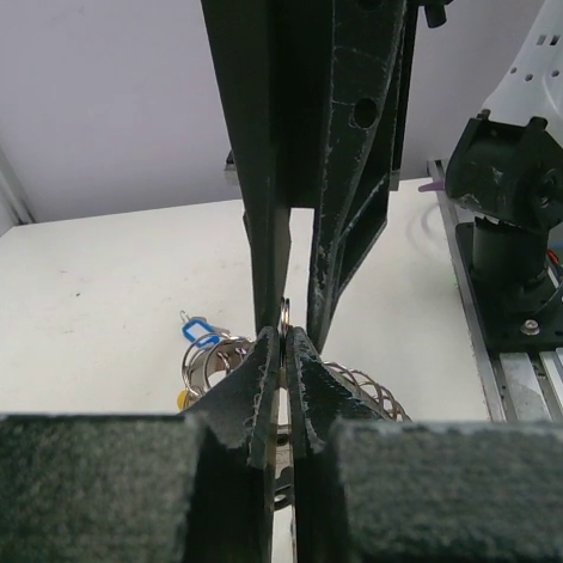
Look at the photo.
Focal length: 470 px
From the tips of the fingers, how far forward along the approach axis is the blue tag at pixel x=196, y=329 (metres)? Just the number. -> 0.181
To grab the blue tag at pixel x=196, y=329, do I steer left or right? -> left
